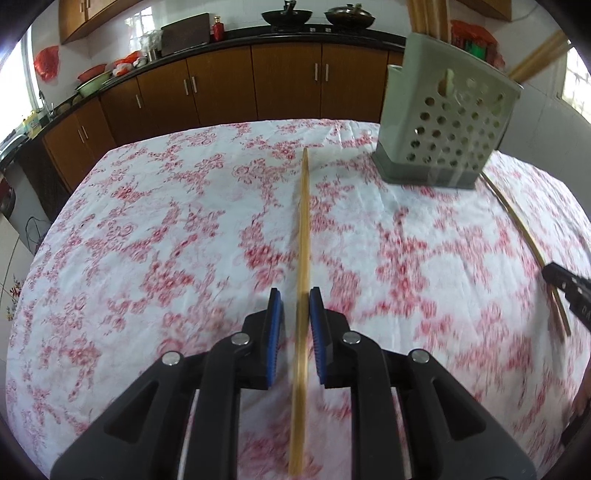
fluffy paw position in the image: fluffy paw not found
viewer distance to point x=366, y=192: 182 millimeters
